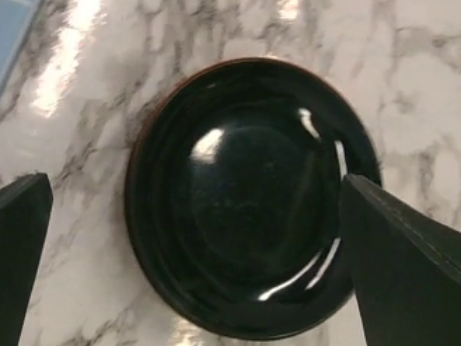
how far is the black plate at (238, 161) away from the gripper tips
In inches, please. Say it as you would aloud.

Six inches.

